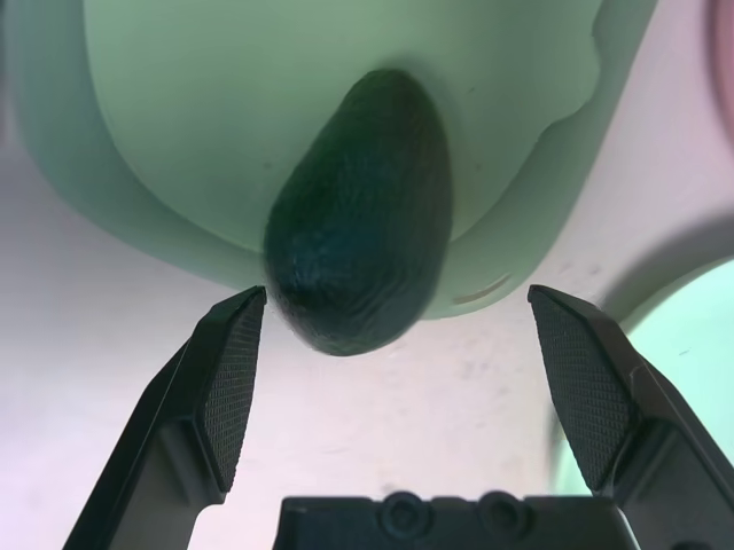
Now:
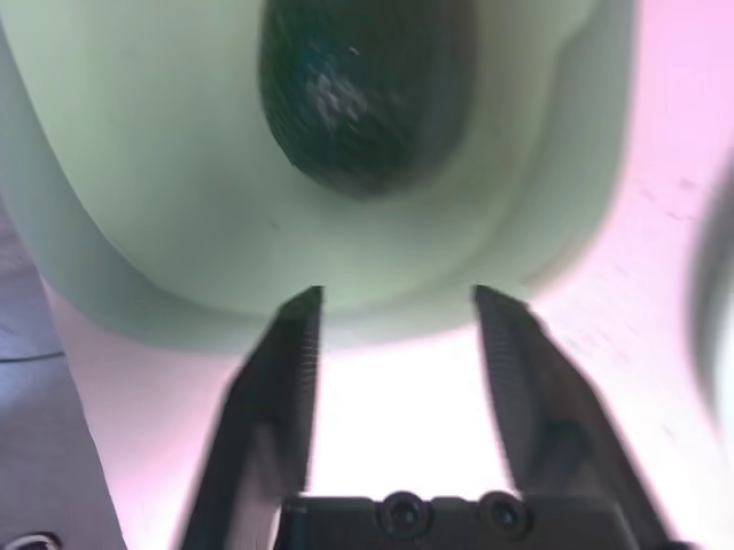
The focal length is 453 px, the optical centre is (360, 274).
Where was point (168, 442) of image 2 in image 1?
[75, 331]
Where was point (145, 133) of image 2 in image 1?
[188, 29]
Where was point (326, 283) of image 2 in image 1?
hidden
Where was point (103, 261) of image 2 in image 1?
[91, 128]
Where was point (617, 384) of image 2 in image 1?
[497, 408]
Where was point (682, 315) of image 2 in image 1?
hidden
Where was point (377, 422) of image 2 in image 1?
[289, 377]
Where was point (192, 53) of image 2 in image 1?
out of view
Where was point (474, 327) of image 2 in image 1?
hidden
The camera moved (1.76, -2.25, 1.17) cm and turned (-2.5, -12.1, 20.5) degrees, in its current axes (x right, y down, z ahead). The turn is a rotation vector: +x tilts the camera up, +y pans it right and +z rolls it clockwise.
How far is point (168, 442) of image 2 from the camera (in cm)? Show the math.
Same point in image 1: (75, 331)
Lens distortion: small
Without the rotation = (75, 331) rotated by (2.5, 12.1, -20.5) degrees = (224, 377)
Parallax in y = 377 - 442 = -65 px
Pixels from centre = 377 - 274 = 103 px
Depth = (focal length × move down - pixels from centre × move ahead) / parallax = (453 × (-2.25) - 103 × 1.17) / (-65) = (-1019.25 - 120.51) / (-65) = -1139.76 / (-65) = 17.5 cm
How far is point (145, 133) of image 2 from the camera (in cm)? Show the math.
Same point in image 1: (188, 29)
Lens distortion: small
Without the rotation = (188, 29) rotated by (2.5, 12.1, -20.5) degrees = (214, 78)
Parallax in x = 214 - 145 = 69 px
Pixels from centre = 214 - 360 = -146 px
Depth = (focal length × move right - pixels from centre × move ahead) / parallax = (453 × 1.76 - (-146) × 1.17) / 69 = (797.28 - (-170.82)) / 69 = 968.1 / 69 = 14.0 cm
